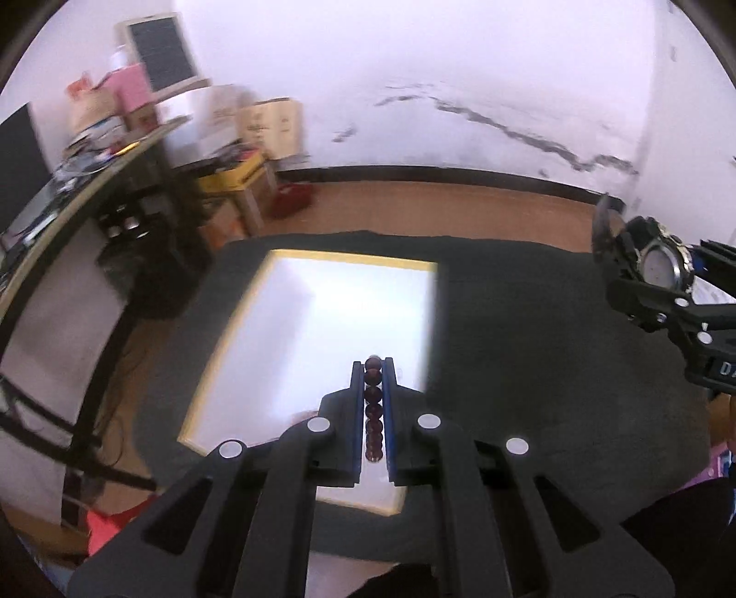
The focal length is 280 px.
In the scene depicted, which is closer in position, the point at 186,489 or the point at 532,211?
the point at 186,489

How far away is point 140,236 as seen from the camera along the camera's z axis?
2.470 feet

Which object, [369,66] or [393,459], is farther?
[369,66]

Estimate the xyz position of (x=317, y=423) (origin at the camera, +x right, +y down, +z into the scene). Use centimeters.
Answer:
(-1.5, 3.8, 7.8)

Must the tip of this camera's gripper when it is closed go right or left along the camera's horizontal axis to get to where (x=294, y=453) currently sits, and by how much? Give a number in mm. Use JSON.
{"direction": "left", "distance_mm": 19}

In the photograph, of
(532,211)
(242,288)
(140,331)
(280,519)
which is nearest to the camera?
(280,519)

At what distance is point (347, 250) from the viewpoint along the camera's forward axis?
0.565 m

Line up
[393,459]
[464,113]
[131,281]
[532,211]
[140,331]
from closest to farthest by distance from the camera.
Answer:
[393,459] < [131,281] < [140,331] < [464,113] < [532,211]

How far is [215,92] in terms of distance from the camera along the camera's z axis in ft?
2.865

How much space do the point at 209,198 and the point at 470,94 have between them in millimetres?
1434

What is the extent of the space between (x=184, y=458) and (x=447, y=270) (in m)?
0.555

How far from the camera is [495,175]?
147.0cm

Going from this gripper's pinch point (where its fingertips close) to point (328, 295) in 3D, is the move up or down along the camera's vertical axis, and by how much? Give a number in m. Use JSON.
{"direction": "up", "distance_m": 0.040}

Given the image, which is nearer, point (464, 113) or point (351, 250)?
point (351, 250)

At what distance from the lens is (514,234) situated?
1.252 meters

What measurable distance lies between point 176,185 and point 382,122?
1.105 meters

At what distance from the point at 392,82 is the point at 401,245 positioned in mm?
1165

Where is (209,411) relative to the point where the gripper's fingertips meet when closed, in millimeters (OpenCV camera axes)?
(-194, 104, 157)

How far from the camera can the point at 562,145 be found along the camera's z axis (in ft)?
3.958

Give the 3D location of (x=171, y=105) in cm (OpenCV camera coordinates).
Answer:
(-83.4, -81.8, 76.2)

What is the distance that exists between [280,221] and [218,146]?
53.7 cm

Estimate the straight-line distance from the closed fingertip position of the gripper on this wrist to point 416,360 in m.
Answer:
0.280

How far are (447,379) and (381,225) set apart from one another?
1068 millimetres

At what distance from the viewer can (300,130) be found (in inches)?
54.93

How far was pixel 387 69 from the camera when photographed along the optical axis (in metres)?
1.089

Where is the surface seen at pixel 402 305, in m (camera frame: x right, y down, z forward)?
(0.054, 0.011, 0.451)

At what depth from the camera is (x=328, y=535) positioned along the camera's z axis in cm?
25.0
